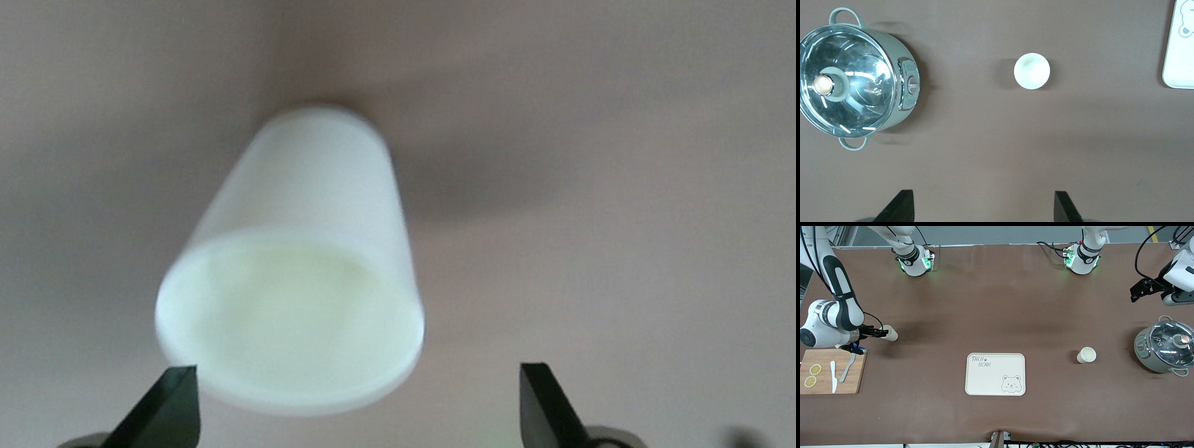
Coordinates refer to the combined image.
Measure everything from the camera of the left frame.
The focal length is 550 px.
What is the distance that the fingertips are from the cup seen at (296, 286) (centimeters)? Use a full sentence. Right now, the cup seen at (296, 286) is 3.3 centimeters from the gripper tips.
